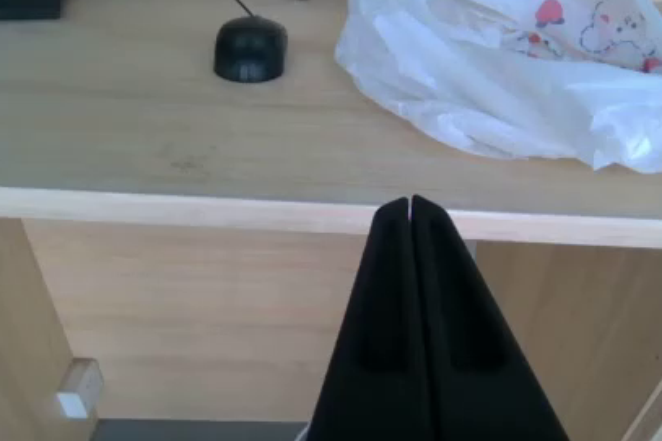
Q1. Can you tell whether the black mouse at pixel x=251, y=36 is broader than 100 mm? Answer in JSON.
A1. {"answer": false}

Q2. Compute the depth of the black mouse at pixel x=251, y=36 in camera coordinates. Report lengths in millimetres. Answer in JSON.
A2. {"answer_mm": 378}

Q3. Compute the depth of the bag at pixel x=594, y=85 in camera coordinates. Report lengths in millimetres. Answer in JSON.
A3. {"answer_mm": 229}

